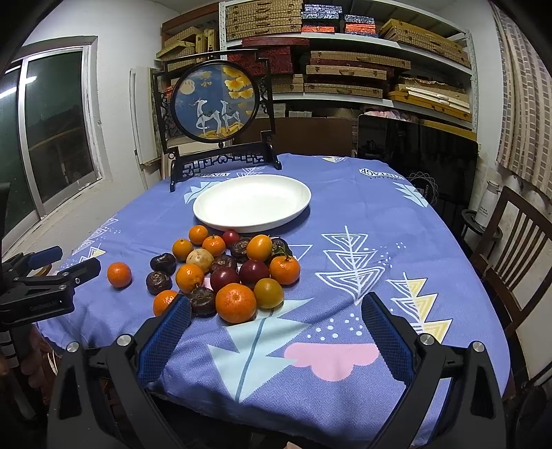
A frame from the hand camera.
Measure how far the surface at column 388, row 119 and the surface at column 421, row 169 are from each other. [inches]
16 in
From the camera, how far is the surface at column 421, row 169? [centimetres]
116 cm
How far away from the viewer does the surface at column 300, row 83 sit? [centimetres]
114 cm
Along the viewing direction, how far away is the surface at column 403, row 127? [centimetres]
107 cm
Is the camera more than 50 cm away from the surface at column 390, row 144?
Yes
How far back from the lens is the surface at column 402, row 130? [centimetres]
108 cm
